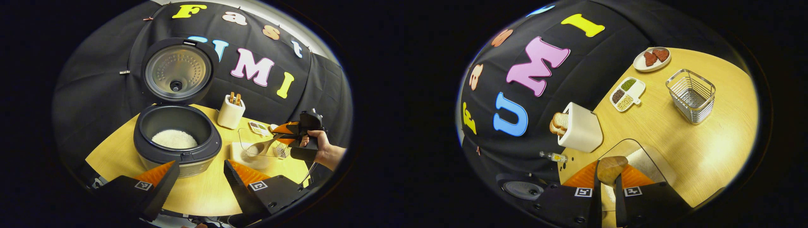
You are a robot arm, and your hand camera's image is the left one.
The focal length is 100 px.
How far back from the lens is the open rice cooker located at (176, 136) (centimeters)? 36.3
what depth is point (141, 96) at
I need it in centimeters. 80.8
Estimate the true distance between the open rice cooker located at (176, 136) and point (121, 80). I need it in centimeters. 77.4
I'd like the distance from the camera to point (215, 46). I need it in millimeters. 622
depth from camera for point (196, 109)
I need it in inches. 15.1
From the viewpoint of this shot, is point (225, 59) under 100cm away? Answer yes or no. yes
